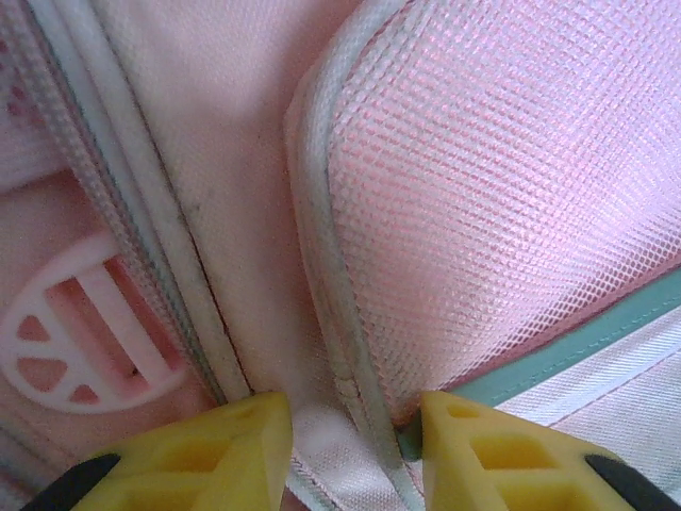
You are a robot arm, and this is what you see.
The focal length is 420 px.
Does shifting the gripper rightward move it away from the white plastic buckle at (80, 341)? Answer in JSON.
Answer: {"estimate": true}
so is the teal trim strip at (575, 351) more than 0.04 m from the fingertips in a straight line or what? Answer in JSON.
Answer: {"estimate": true}
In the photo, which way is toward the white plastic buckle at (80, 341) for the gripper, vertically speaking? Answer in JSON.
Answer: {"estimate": "up"}
